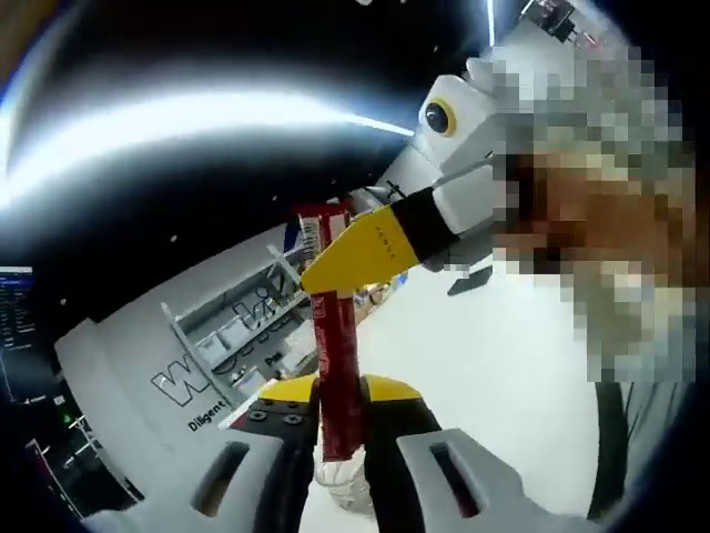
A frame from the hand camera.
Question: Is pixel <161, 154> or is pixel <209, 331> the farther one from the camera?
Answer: pixel <209, 331>

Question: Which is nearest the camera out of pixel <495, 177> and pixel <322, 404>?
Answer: pixel <495, 177>

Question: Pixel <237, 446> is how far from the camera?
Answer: 4.7 cm

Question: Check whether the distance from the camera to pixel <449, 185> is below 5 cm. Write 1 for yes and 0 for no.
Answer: 0

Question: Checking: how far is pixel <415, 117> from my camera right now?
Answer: 405.0 cm

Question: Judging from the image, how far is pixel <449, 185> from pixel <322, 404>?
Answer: 11.1 cm

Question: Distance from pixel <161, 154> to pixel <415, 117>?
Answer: 465.2 cm

